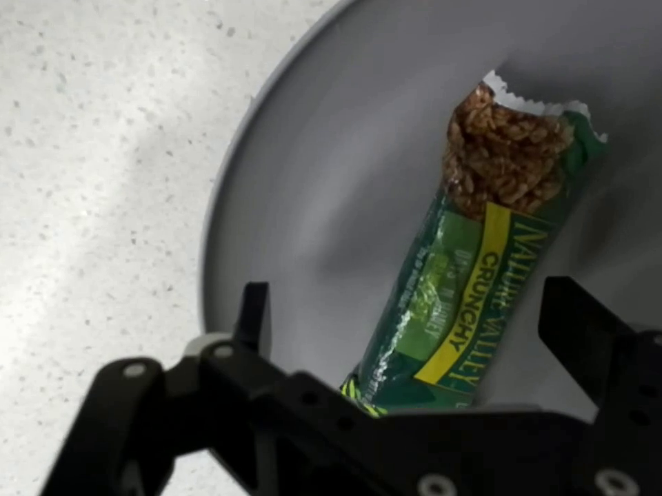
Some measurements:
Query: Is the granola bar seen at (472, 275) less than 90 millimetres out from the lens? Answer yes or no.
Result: no
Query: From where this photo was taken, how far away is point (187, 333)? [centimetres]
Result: That's 20.8 centimetres.
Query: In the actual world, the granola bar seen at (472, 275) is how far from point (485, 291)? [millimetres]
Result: About 7 millimetres.
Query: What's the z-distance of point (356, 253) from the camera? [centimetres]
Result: 19.3 centimetres from the camera.
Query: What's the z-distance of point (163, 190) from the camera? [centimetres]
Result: Somewhere near 19.0 centimetres.
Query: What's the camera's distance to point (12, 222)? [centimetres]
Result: 19.5 centimetres or so.
